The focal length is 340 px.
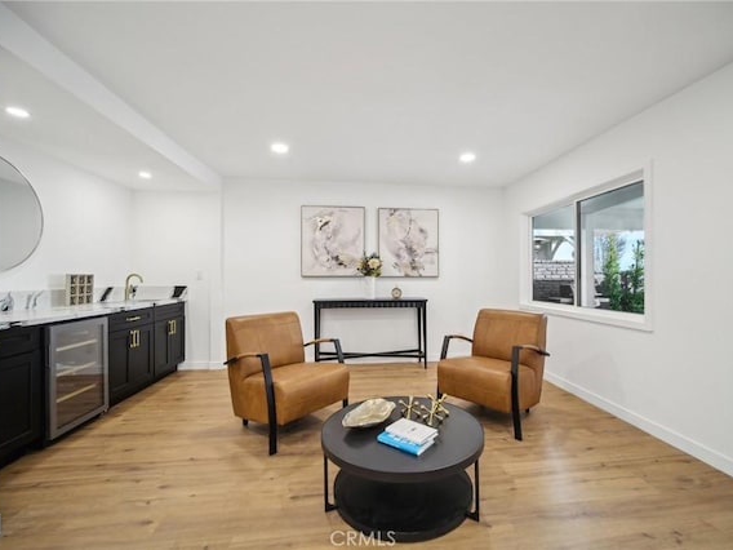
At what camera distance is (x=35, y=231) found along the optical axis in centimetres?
304

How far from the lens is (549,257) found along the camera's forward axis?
385cm

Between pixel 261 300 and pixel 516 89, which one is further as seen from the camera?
pixel 261 300

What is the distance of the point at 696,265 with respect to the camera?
6.66ft

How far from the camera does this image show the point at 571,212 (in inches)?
136

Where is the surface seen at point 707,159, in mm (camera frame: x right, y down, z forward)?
(2120, -715, 1964)

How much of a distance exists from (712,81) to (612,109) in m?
0.54

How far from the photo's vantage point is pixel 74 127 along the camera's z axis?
251 cm

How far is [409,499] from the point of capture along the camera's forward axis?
1662mm

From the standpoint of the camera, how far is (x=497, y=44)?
5.74 feet

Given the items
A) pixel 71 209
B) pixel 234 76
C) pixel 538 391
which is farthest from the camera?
pixel 71 209

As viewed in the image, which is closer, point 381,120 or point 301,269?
point 381,120

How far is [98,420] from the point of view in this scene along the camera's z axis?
2.81 metres

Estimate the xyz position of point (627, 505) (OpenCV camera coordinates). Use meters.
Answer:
(1.32, 1.16, 1.62)

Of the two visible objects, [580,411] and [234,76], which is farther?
[580,411]

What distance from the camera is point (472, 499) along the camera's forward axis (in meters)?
1.67

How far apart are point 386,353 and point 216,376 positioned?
2045mm

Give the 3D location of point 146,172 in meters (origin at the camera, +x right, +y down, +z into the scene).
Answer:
(-2.22, -1.04, 3.53)

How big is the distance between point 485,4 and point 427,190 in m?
3.05

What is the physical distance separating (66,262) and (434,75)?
371cm

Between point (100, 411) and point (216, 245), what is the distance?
81.7 inches

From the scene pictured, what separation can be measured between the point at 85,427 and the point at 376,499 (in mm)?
2403

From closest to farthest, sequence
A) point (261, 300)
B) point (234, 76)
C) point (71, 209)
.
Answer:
point (234, 76) → point (71, 209) → point (261, 300)
